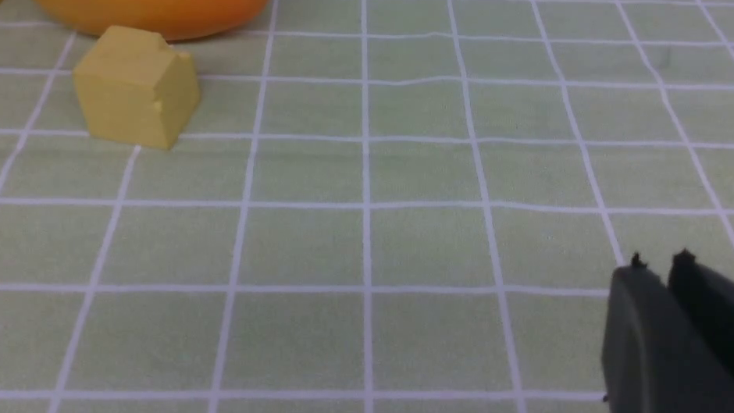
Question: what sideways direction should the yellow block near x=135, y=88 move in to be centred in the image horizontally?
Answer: Right

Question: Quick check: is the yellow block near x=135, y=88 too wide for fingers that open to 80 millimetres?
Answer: No

